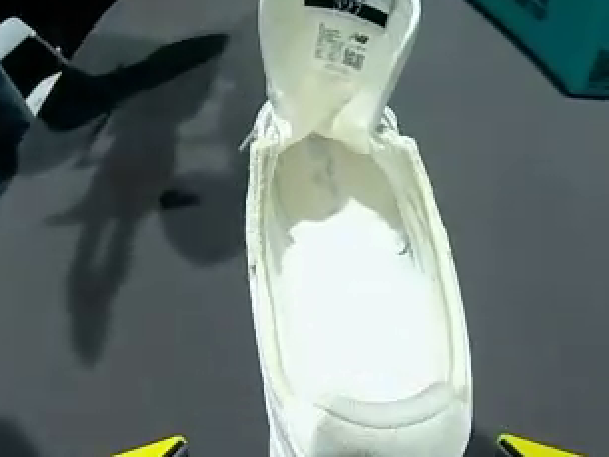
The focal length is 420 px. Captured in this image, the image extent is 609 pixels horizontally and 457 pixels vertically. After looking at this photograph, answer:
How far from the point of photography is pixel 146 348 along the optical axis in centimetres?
23.9

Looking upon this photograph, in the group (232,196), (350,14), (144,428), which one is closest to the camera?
(350,14)

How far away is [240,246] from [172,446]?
0.19m

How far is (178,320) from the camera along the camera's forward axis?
0.816 feet

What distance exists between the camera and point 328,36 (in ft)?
0.55

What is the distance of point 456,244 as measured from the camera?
0.852 feet

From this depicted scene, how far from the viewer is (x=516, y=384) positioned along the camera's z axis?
196 millimetres

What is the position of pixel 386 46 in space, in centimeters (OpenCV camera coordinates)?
(3.2, -7.6, 16.1)

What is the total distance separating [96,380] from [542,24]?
52.7 cm

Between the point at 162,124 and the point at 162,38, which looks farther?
the point at 162,38

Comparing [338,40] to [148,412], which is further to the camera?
[148,412]

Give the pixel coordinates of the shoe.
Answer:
(360, 292)

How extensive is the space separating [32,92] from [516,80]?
1731 mm

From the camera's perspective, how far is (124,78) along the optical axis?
0.48 metres

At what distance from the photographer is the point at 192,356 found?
232 millimetres

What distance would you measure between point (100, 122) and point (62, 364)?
0.28 meters

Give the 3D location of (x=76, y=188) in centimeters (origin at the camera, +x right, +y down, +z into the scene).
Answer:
(-20.9, -4.3, 34.9)

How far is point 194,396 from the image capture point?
0.22 metres
